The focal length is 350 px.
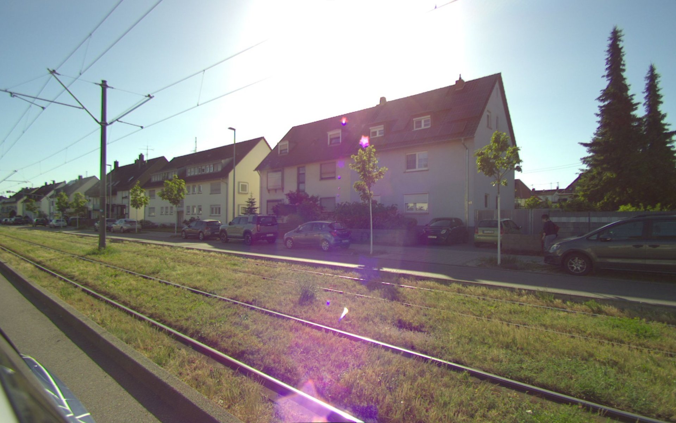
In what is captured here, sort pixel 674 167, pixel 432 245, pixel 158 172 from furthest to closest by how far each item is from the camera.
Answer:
pixel 158 172 > pixel 674 167 > pixel 432 245

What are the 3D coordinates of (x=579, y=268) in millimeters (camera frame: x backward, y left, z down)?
(-10186, -7157, 1622)

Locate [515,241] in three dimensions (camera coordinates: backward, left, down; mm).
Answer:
(-14951, -7770, 1301)

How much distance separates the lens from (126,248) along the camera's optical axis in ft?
55.8

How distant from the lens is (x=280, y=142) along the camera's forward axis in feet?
117

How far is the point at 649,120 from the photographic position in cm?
2118

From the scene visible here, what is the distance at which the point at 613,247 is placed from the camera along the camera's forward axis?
9.55m

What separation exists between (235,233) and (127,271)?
469 inches

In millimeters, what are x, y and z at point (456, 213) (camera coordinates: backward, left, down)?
(-22755, -7982, 175)

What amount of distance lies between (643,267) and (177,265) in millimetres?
12936

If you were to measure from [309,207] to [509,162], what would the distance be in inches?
588

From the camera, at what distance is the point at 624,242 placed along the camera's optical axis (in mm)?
9401

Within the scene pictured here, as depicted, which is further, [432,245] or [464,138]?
[464,138]

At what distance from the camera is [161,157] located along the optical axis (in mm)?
64824

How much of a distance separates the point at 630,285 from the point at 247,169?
39294 mm

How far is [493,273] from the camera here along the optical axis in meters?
10.0

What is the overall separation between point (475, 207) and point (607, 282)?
1356 centimetres

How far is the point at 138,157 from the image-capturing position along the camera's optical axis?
66804 mm

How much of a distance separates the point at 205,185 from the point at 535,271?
4050 centimetres

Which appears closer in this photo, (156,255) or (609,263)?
(609,263)

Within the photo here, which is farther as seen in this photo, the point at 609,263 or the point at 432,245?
the point at 432,245

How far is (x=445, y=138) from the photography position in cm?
2261

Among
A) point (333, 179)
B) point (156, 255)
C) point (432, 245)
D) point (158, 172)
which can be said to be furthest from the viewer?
point (158, 172)
